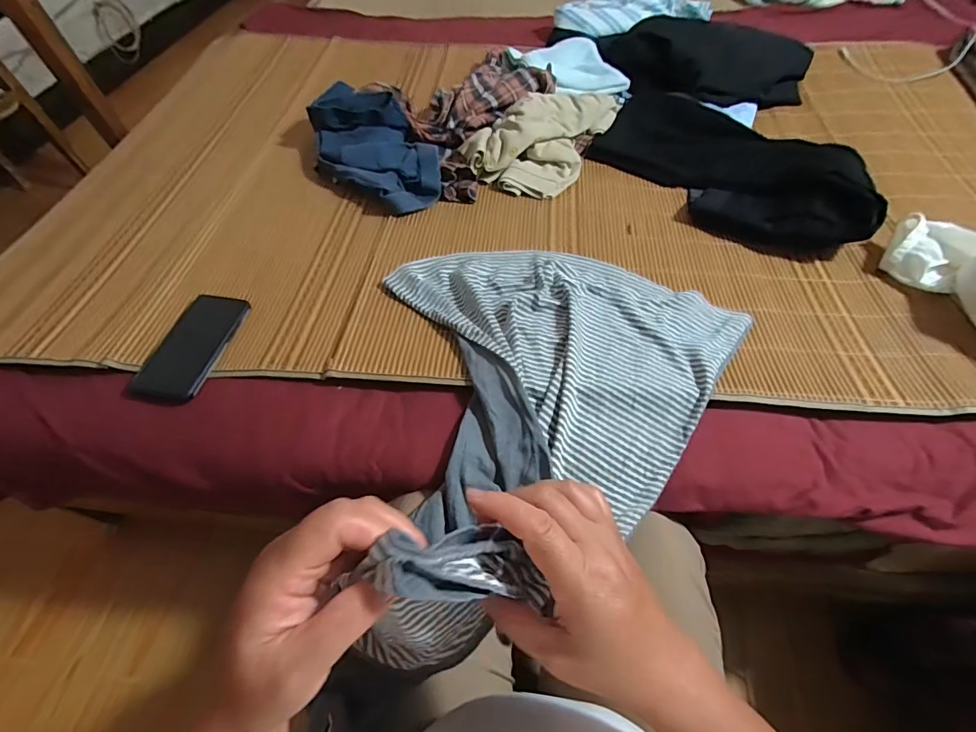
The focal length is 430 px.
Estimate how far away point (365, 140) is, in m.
0.710
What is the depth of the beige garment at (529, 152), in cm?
78.4
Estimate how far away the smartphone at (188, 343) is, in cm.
55.8
